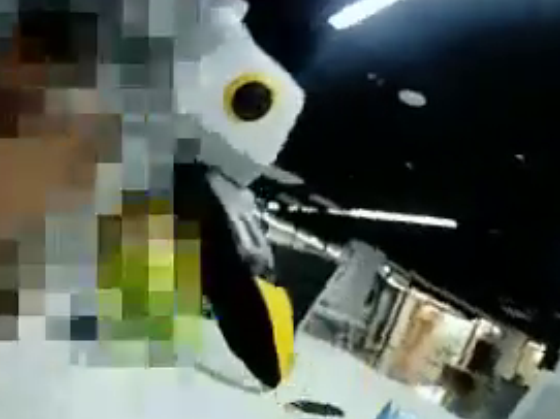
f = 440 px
how far past the spot at x=253, y=384 is the spot at x=352, y=44, depth-wise
Report lengths in m. No need to be exact. 2.5 meters
how far past the spot at x=310, y=40 is the spot at x=441, y=380, depth-wise
Report lengths in m. No need to be exact. 1.6 meters
What depth does the camera see the spot at x=387, y=23 at (m)? No need to be exact. 2.7 meters
How far off is the spot at x=472, y=81 from whoever took this picture (m)? No need to be exact. 2.7 meters
camera to the spot at x=449, y=56 distance pls
Report lengths in m. No need to be exact. 2.7 meters
What is the true 3D distance from the spot at x=387, y=23 to the spot at x=253, y=384 (m)? No need to be exact. 2.7 meters
how far is it the spot at x=472, y=81 to the spot at x=352, y=44
Report lengths in m. No need to be exact. 0.9 meters
